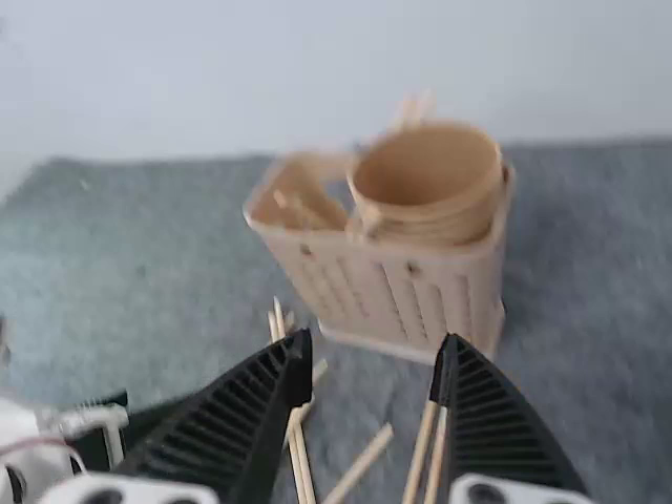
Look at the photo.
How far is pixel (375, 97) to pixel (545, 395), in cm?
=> 33.1 centimeters
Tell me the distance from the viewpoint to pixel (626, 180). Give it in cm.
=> 42.3 centimeters
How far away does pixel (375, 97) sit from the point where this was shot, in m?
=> 0.500 meters
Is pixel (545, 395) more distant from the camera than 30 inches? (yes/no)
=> No
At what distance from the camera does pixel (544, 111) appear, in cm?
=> 47.3 centimeters
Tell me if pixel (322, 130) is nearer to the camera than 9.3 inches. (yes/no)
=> No
